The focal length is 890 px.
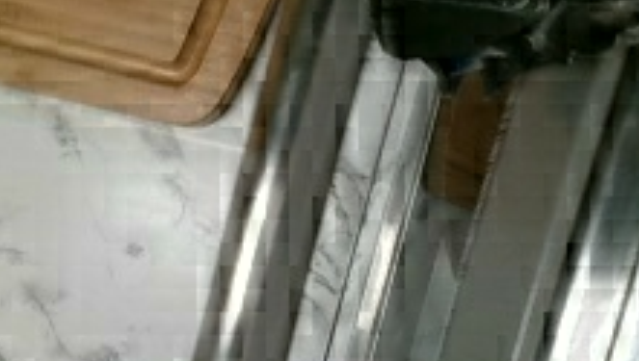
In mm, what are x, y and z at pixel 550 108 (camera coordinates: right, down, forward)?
(48, -15, 185)

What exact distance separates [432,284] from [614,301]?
16.5 cm

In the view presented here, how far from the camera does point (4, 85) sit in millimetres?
363

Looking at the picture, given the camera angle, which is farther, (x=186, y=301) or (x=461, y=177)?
(x=186, y=301)

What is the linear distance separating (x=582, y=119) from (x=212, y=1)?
0.705 feet

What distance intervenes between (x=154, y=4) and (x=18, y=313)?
0.143 metres

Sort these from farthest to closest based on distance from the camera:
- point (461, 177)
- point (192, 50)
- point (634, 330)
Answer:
point (192, 50)
point (461, 177)
point (634, 330)

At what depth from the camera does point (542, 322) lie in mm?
171

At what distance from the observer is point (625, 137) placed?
170mm

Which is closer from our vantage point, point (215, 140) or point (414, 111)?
point (414, 111)

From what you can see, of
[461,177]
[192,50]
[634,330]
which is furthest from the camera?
[192,50]

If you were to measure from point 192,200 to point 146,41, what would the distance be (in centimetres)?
6.8

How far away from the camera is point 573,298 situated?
0.553 feet

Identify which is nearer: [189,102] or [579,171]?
[579,171]

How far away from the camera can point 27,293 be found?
14.93 inches

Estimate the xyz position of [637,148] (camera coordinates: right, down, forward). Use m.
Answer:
(0.060, -0.006, 0.169)

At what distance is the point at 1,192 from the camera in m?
0.379

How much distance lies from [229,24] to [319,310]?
123 mm

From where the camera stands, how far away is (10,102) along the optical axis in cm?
37.9

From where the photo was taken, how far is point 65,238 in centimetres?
37.9

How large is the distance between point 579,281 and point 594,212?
0.044 ft

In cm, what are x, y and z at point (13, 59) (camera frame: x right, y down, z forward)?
(-12.3, -4.8, 36.0)

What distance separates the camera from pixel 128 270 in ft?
1.242
